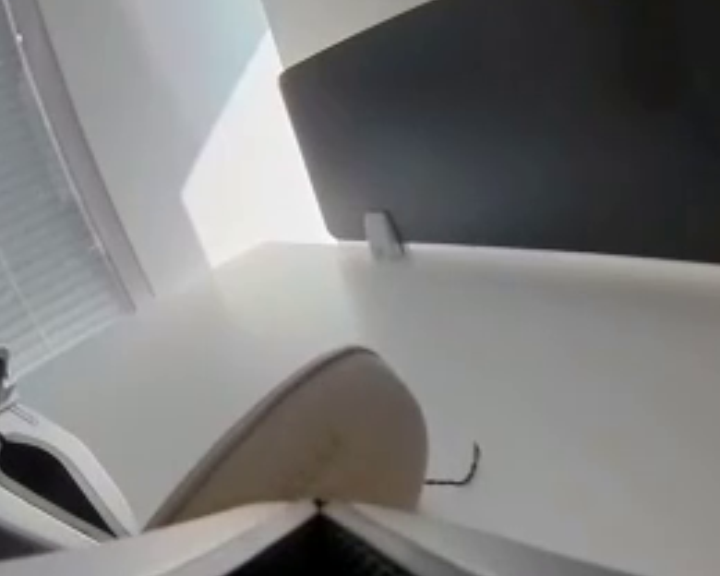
depth at the spot at pixel (x=95, y=353) = 526 millimeters
depth reading for the spot at pixel (x=599, y=270) = 346 millimeters
how much farther the spot at pixel (x=106, y=142) is than the spot at pixel (x=502, y=29) = 290 millimeters
est. distance the spot at pixel (x=267, y=264) to the spot at pixel (x=707, y=228) = 555 millimeters
the spot at pixel (x=707, y=228)-the spot at pixel (x=378, y=31) closer to camera = the spot at pixel (x=707, y=228)
depth to the spot at pixel (x=267, y=264) = 644 millimeters
